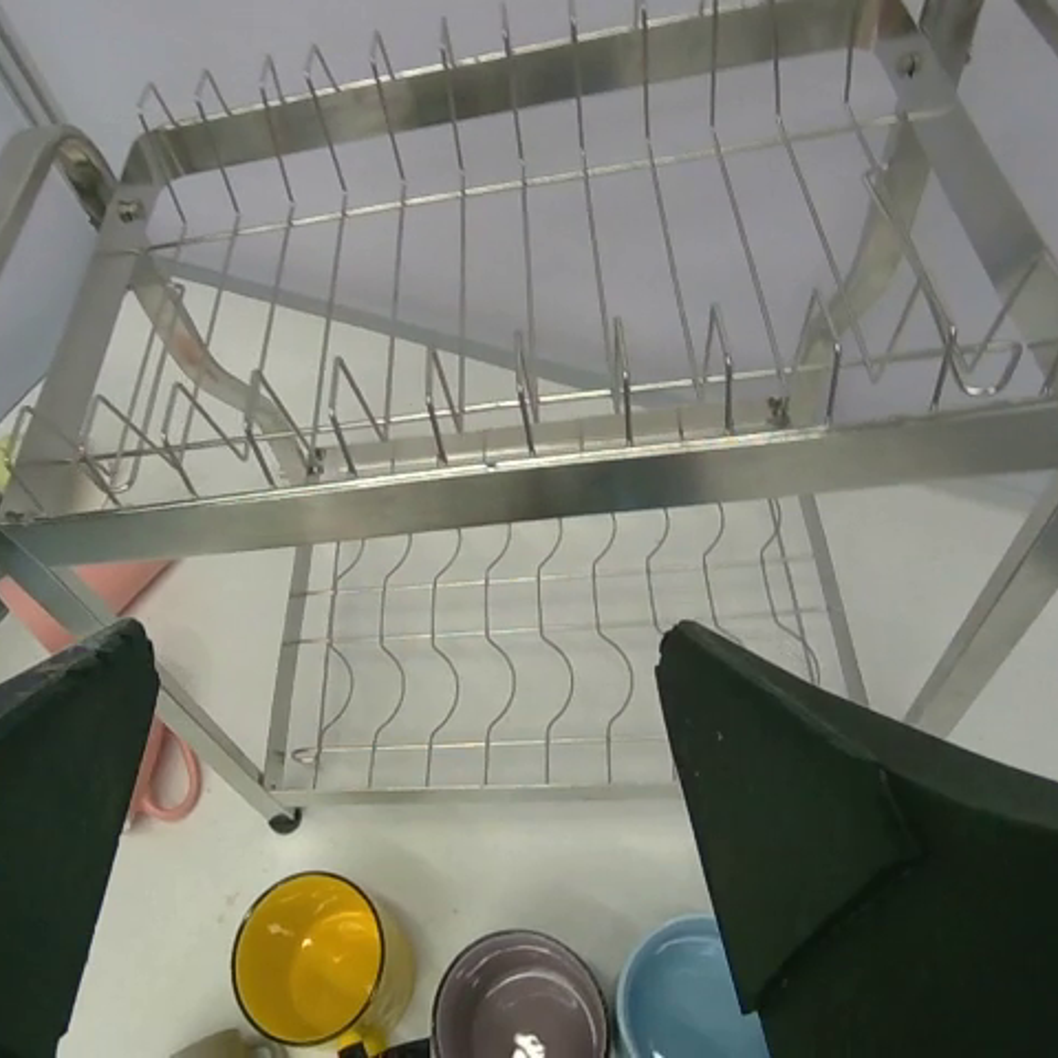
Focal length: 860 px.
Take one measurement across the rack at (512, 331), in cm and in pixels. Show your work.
Physical size ≈ 43.7 cm
Edges: (469, 58), (545, 790)
Size in pixels = √((545 - 469)² + (790 - 58)²) = 736 px
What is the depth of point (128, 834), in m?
0.625
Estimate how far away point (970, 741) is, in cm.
53.0
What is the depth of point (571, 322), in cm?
74.8
